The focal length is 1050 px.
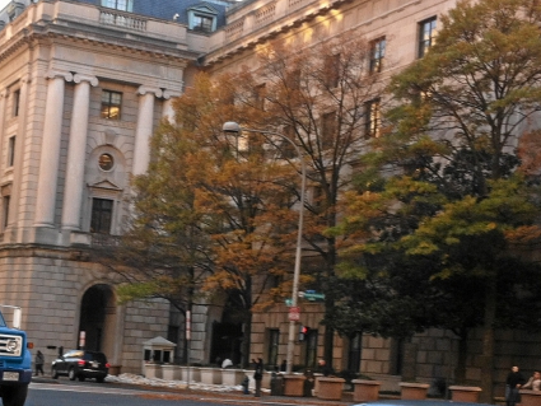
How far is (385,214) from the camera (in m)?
37.9

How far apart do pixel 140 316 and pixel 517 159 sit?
104ft

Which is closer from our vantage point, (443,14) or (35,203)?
(443,14)

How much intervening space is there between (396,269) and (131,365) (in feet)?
92.4

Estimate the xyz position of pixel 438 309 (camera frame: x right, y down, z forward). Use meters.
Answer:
(6.05, 3.88, 38.68)

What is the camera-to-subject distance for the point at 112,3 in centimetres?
6671

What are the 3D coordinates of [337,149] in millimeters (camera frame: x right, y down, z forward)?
(2573, -2044, 41243)

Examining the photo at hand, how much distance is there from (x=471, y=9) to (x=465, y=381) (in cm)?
1456

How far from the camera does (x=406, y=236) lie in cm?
3630

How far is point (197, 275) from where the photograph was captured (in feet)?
163

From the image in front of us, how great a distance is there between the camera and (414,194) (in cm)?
3689

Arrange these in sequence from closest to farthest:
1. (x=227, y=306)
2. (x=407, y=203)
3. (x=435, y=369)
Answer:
(x=407, y=203) → (x=435, y=369) → (x=227, y=306)

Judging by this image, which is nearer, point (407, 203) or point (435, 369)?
point (407, 203)

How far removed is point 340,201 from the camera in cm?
4012

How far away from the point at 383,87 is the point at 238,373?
13.3 meters

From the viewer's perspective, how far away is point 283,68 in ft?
133

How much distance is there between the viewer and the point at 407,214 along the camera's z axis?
1478 inches

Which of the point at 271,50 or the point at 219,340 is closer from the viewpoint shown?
the point at 271,50

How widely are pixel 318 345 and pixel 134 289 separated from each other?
10202mm

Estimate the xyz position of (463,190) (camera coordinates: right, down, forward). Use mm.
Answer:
(6696, -418, 37562)

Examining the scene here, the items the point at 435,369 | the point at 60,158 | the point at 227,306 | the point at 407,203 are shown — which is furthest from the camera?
the point at 60,158

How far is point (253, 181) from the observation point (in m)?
41.3

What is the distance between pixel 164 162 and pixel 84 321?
926 inches
